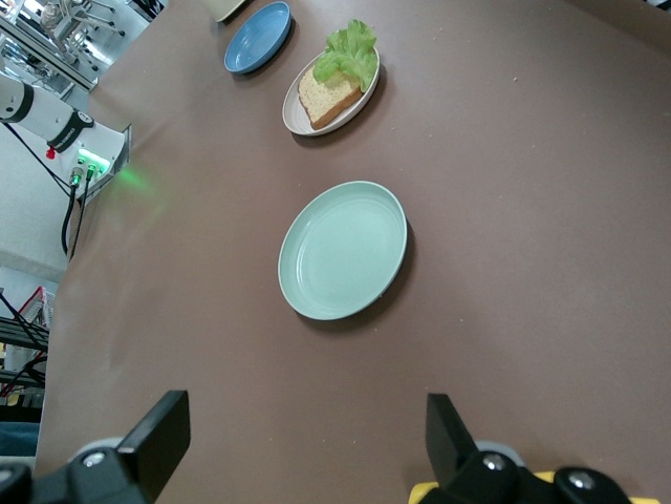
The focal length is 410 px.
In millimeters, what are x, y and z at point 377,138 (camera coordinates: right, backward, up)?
(60, -616, 175)

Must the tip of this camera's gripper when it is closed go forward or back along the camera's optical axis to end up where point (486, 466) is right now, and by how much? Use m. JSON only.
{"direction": "back", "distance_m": 0.062}

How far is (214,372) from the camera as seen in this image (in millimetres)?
603

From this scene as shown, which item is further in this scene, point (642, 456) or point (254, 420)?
point (254, 420)

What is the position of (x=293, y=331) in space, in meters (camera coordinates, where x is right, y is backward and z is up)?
(-0.062, -0.553, -0.105)

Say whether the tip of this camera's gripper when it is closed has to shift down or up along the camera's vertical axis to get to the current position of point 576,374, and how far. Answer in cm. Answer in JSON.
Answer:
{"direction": "down", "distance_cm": 4.7}

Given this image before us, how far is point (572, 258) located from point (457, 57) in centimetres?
36.1

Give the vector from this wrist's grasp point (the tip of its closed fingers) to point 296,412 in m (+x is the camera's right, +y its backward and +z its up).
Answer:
(-0.041, -0.333, -0.135)

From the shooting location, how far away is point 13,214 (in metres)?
1.172

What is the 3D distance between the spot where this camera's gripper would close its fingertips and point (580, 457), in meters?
0.289

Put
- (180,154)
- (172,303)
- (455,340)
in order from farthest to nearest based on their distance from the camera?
(180,154)
(172,303)
(455,340)

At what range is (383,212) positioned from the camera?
1.767ft

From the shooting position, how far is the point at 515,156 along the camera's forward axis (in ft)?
1.564

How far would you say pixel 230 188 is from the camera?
2.562 ft

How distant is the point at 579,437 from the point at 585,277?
0.469 feet

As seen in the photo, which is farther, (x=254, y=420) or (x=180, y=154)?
(x=180, y=154)

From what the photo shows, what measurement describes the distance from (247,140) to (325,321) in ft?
1.516

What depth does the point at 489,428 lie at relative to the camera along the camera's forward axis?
0.375m

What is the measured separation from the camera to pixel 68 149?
1.094m

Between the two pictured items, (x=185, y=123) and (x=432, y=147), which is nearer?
(x=432, y=147)

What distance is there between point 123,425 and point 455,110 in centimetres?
71.6

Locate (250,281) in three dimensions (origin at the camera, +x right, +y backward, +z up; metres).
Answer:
(-0.139, -0.641, -0.044)

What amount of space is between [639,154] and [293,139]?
0.520m

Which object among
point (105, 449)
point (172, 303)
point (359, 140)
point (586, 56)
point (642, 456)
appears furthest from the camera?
point (172, 303)

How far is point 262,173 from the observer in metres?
0.743

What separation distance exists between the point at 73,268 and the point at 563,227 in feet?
3.582

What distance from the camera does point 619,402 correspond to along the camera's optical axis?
33.1 cm
